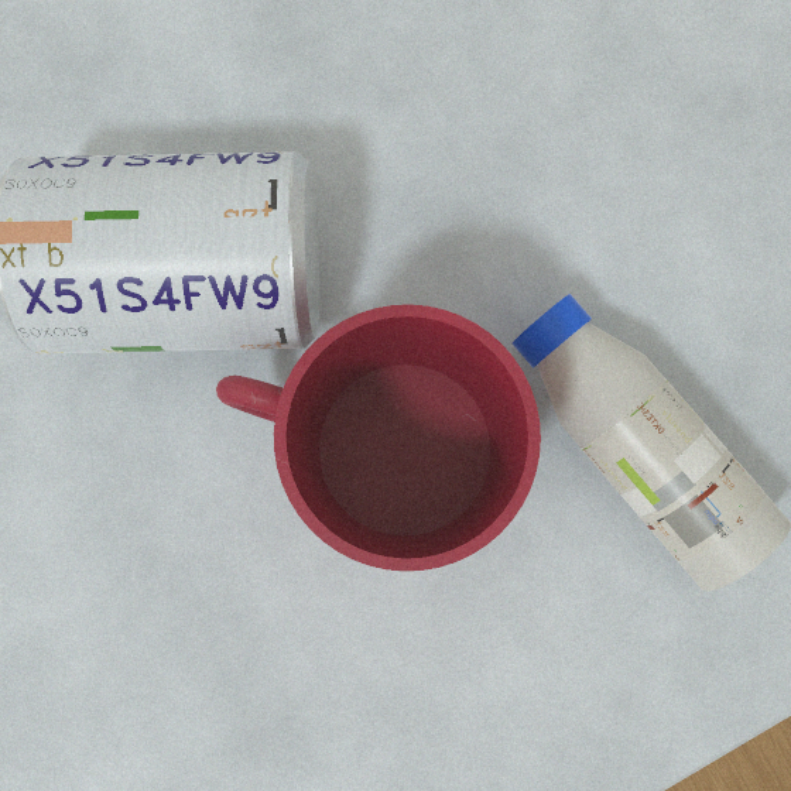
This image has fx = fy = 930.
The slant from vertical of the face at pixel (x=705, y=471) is 78 degrees.
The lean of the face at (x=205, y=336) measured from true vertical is 19 degrees.
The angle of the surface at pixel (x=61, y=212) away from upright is 81 degrees.
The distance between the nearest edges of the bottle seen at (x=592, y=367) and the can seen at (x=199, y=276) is 3.0 inches.
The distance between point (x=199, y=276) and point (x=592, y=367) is 5.8 inches.
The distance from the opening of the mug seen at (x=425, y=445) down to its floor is 3.4 inches.
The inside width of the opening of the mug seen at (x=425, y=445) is 3.0 inches.
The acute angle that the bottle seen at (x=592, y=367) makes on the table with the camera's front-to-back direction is 39 degrees.
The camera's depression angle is 84 degrees.
